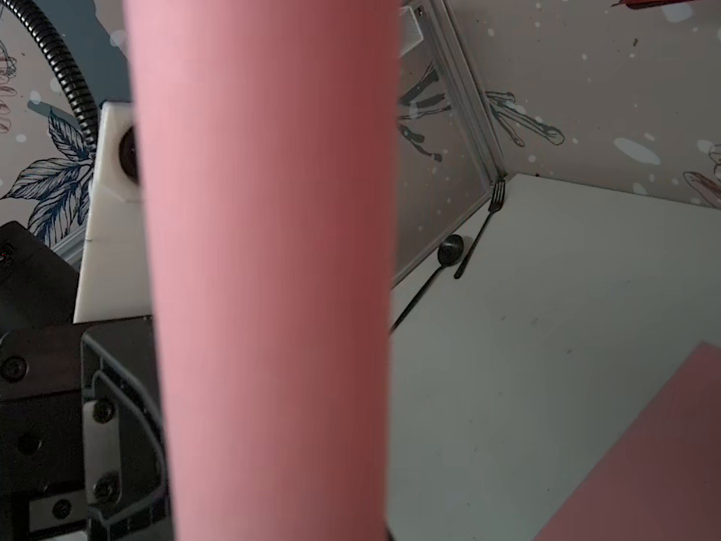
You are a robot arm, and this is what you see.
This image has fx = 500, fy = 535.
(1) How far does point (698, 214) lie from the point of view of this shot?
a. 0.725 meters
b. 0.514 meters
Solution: a
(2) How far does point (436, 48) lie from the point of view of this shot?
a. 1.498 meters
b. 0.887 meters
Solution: b
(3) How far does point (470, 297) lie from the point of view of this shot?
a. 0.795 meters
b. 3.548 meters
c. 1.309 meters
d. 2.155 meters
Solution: a
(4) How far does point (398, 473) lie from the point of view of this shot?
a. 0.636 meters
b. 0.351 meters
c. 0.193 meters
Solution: a
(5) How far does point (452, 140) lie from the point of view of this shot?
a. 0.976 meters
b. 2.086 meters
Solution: a
